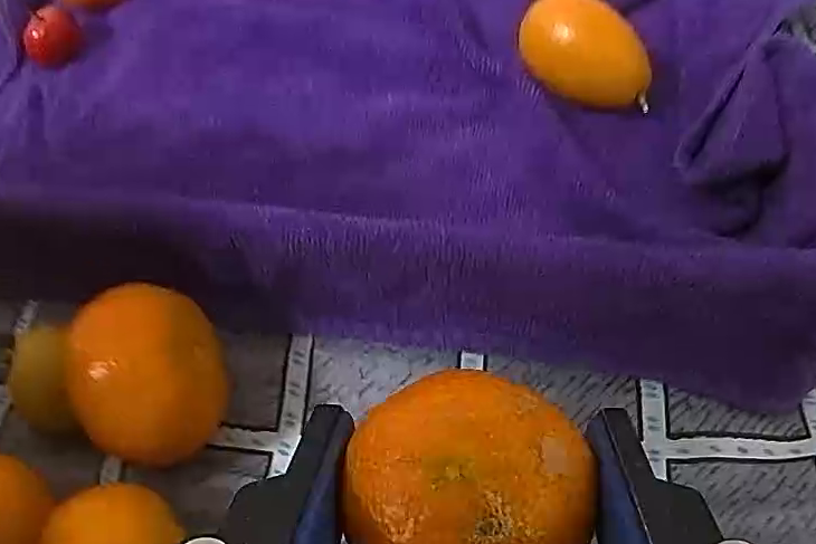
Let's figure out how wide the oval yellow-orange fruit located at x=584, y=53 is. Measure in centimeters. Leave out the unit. 4.2
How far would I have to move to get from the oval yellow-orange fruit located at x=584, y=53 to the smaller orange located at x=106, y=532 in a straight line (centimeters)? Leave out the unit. 17.1
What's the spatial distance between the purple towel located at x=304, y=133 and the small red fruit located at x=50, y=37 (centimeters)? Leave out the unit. 11.9
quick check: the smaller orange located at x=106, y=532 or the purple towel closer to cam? smaller orange
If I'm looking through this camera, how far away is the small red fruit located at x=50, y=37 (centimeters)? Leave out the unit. 21.7
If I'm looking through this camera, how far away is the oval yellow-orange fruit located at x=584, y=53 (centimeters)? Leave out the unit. 19.0
